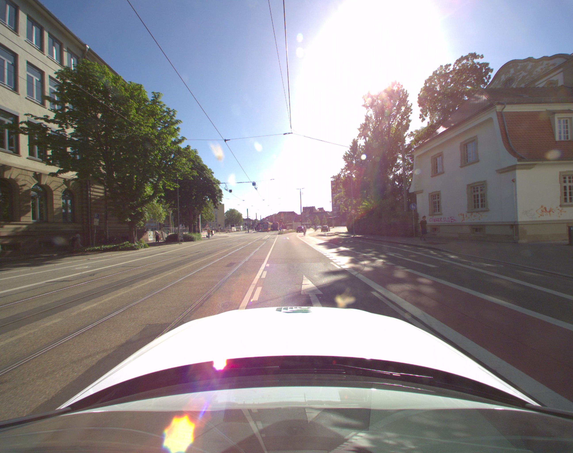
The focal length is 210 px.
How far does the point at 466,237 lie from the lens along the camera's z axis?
49.6 ft

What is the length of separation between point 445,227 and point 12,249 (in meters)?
31.9

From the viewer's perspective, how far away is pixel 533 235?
1178cm

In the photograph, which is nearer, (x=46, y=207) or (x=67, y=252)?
(x=67, y=252)

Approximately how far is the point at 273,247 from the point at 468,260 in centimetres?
1168

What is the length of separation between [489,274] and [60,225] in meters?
28.2

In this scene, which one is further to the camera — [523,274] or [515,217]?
[515,217]

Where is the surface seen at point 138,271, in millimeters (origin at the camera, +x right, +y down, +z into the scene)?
(-5963, 1777, 8434)

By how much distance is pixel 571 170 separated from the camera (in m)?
12.0

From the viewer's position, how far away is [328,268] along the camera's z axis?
7.86 meters

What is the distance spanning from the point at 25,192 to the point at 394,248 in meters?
26.6

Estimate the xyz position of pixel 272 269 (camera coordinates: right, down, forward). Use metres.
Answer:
(-0.64, 1.60, 7.78)

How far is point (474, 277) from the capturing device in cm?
598

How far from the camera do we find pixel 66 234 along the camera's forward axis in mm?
18545

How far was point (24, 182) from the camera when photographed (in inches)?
624

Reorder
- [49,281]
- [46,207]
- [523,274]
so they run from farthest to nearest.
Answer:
[46,207] > [49,281] > [523,274]

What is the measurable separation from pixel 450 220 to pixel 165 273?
19295 millimetres

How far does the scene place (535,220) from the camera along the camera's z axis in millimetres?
11915

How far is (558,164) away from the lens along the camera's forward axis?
11.9 meters

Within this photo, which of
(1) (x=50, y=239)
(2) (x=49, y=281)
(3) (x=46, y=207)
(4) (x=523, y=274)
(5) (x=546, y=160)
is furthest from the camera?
(3) (x=46, y=207)

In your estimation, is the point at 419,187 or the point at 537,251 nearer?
the point at 537,251

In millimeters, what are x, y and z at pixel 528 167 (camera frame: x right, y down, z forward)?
(13061, -3147, 11777)

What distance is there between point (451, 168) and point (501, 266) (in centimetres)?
1166
